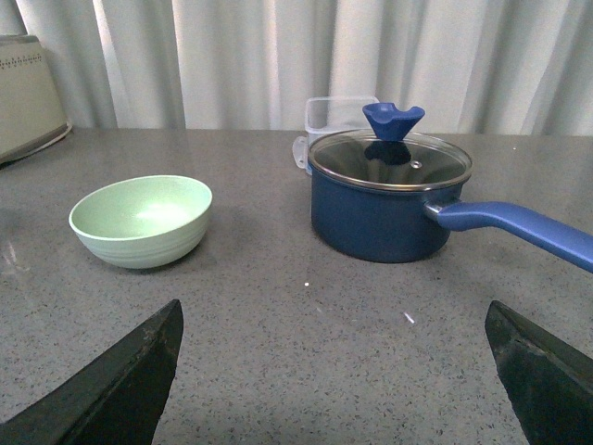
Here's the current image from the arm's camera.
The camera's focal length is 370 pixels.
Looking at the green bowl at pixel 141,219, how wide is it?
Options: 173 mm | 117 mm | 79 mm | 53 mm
117 mm
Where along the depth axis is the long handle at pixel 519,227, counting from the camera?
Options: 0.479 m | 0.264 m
0.264 m
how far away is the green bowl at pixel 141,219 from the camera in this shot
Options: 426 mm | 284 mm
426 mm
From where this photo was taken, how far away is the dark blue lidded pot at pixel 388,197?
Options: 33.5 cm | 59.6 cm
33.5 cm
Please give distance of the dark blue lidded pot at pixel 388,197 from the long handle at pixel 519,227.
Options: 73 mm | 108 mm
108 mm
